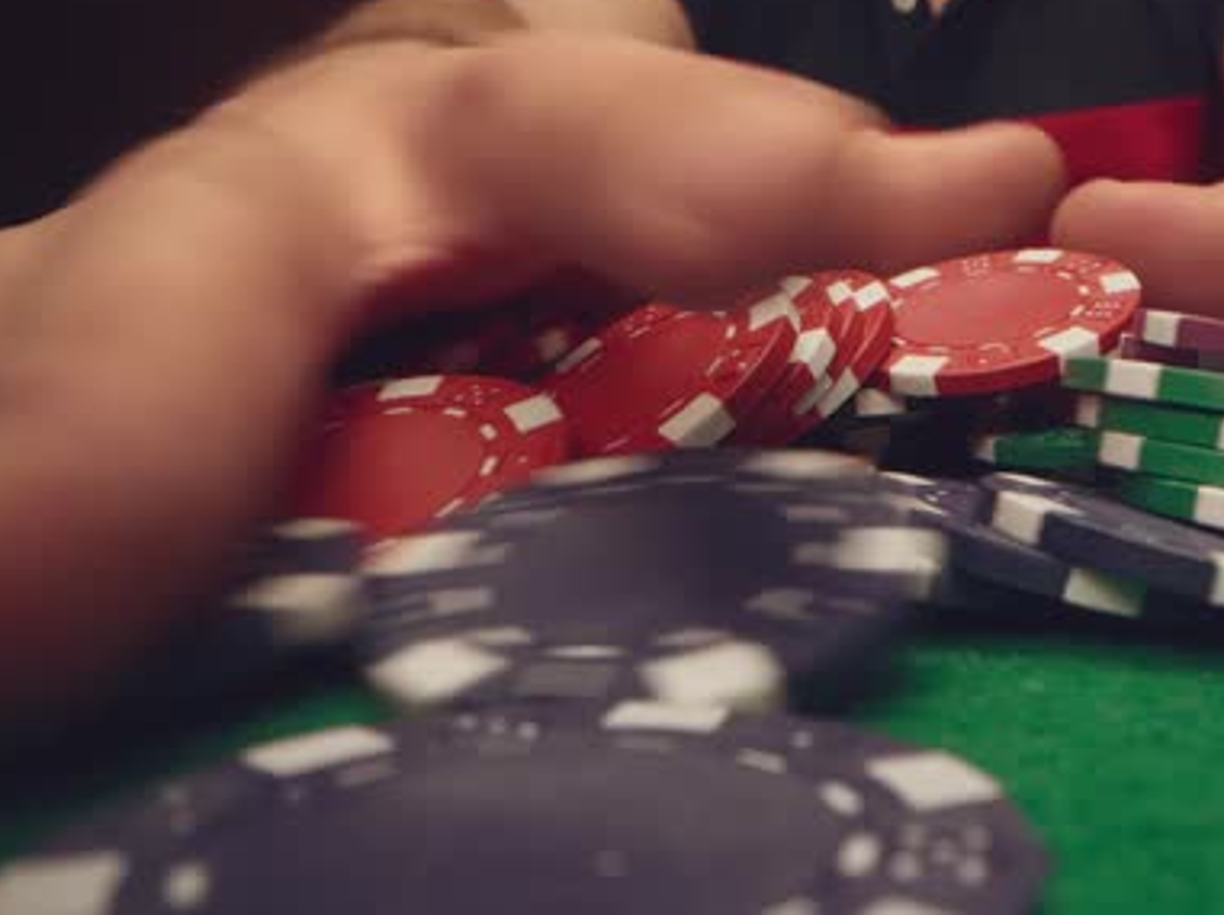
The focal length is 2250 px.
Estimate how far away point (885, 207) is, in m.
0.181
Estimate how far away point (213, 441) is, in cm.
15.4
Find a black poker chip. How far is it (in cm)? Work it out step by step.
Pixel: (650, 585)
Edges: (367, 624), (939, 553)
Apparent span = sqrt((939 - 367)**2 + (624 - 553)**2) = 576 px
Actual span ~ 4.4 cm
Depth = focal length * actual span / apparent span = 2250 * 4.4 / 576 = 17.2 cm
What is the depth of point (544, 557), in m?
0.176
